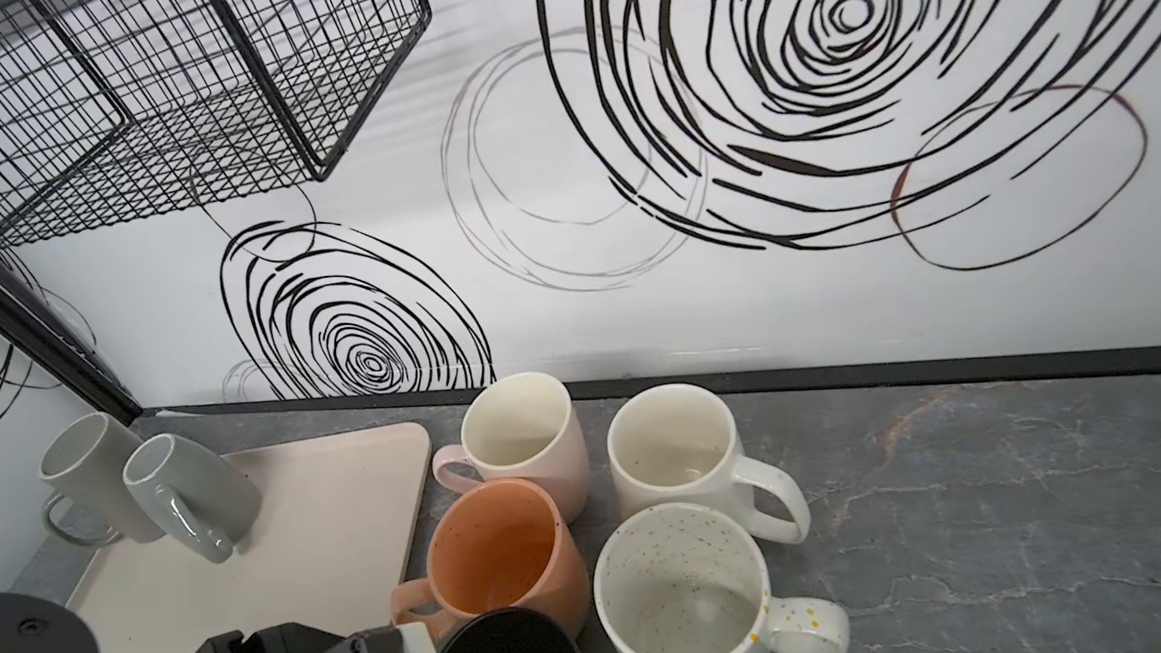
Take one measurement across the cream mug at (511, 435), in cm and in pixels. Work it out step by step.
True span ≈ 9.3 cm
Edges: (462, 422), (587, 456)
Span in the image = √((587 − 462)² + (456 − 422)²) = 130 px
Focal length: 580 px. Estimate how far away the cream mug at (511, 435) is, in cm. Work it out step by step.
Distance from the camera = focal length × true span ÷ span in the image = 580 × 9.3 ÷ 130 = 41.5 cm
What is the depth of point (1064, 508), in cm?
34.8
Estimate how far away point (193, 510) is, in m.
0.53
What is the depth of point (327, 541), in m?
0.53
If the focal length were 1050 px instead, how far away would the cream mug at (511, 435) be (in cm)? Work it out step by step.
Distance from the camera = focal length × true span ÷ span in the image = 1050 × 9.3 ÷ 130 = 75.1 cm
